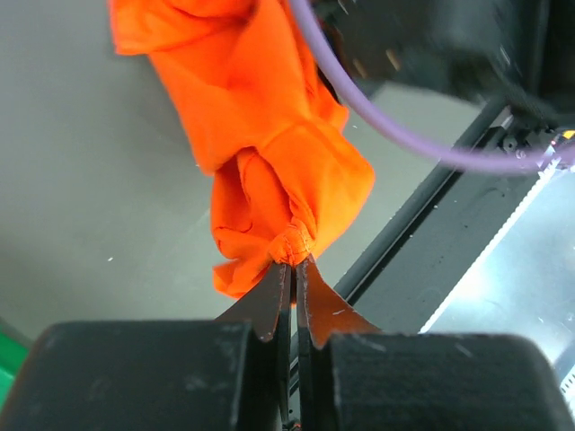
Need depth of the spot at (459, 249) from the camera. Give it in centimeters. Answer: 50.2
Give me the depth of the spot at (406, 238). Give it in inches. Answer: 18.7
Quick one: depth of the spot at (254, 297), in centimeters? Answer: 9.5
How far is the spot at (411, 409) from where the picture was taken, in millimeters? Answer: 29
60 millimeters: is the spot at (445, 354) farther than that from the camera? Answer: Nope.
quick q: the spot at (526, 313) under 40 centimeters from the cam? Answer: Nope.
